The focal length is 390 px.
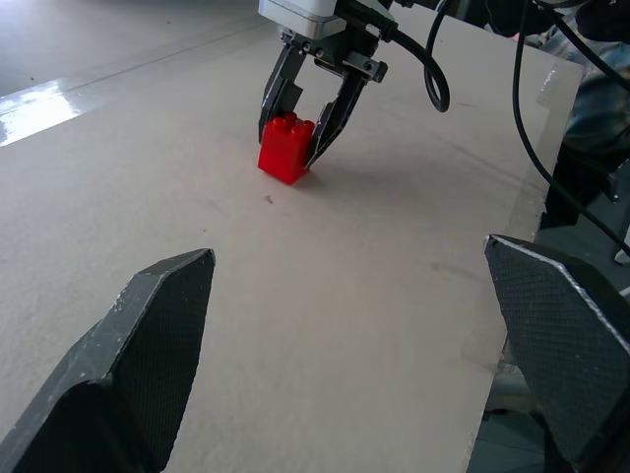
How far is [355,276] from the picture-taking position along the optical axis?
23.5 centimetres

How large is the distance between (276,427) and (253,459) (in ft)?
0.052

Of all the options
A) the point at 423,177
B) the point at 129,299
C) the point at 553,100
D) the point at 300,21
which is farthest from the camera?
the point at 553,100

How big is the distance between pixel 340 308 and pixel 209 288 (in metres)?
0.127

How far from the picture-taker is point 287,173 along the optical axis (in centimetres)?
27.6

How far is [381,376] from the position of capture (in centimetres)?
19.4

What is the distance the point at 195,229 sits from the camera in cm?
24.0

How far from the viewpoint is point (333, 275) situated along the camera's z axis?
23.2cm

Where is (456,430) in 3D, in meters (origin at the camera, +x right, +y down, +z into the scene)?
(0.067, 0.091, 0.182)

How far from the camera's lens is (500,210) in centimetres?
30.6

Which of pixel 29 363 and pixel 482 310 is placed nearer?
pixel 29 363

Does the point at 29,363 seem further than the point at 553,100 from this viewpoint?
No

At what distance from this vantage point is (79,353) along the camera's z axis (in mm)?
60

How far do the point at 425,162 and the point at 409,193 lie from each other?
5.0cm

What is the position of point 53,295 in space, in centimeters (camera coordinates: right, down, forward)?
(-13.2, 2.9, 19.4)

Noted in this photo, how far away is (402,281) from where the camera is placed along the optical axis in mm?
238

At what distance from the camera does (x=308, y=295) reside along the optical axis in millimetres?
220

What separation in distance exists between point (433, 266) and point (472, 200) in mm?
88

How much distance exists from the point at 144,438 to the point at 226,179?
0.742 feet

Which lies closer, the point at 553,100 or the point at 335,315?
the point at 335,315

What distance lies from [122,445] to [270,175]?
23.8 cm

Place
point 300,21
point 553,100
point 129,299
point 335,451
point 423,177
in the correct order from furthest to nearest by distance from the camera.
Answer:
point 553,100, point 423,177, point 300,21, point 335,451, point 129,299

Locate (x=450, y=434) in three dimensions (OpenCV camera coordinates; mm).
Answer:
(63, 92, 180)
